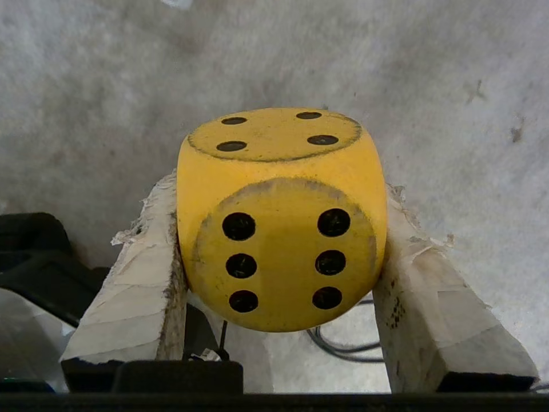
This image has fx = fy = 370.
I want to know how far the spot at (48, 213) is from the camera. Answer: Somewhere near 50.0 centimetres.
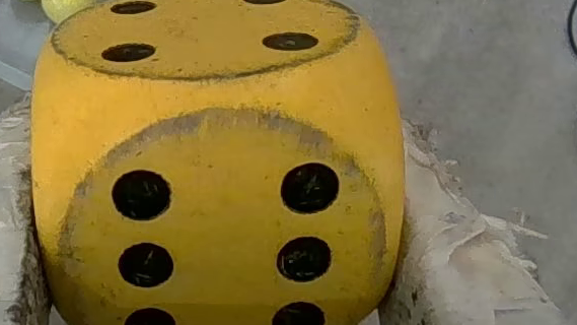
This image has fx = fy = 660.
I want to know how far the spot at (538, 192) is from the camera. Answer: Somewhere near 77.6 centimetres.
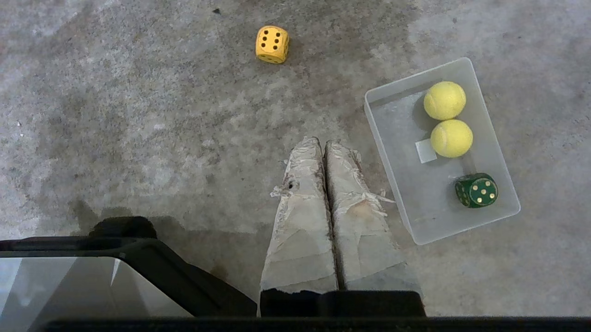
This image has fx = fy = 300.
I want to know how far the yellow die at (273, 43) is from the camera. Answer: Somewhere near 51.4 centimetres.
